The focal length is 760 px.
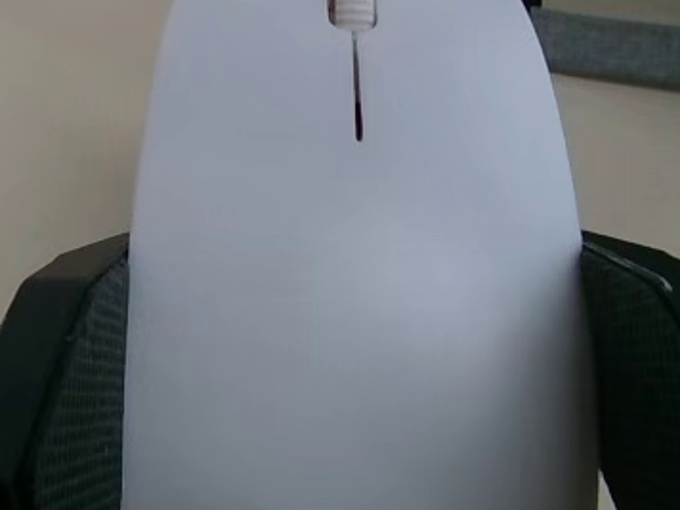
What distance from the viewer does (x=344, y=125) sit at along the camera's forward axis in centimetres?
9.2

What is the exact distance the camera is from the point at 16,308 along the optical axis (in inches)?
2.86

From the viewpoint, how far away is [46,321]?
70 millimetres

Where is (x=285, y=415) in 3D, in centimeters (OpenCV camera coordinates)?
(-0.6, 1.7, 8.1)

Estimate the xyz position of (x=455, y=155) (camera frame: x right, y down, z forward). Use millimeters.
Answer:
(14, -12, 92)

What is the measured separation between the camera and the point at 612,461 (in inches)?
3.37

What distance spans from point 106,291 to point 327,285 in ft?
0.078

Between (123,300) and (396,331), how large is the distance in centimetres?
3.0

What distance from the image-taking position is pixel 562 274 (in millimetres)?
89

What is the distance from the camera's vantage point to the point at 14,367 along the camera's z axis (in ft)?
0.214

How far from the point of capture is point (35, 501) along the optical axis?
6.0 cm

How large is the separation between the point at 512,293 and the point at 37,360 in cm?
5.0

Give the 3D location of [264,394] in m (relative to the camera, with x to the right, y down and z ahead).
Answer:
(-0.008, 0.015, 0.081)

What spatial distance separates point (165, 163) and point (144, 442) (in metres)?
0.032

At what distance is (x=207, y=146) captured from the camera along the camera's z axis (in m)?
0.090

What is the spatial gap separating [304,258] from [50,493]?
0.036 metres

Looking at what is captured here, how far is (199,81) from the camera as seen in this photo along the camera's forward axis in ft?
0.311
